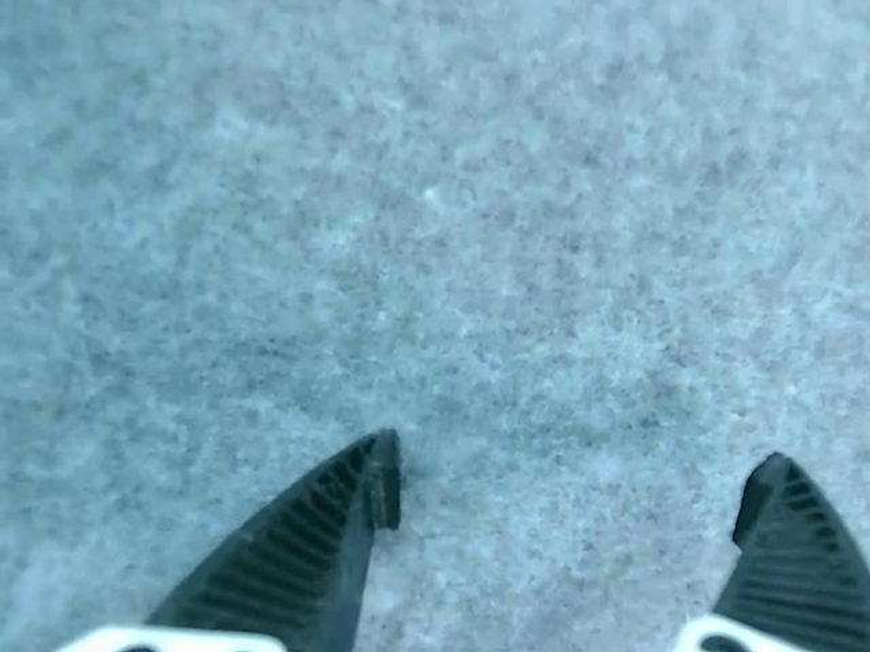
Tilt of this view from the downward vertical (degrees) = 8 deg
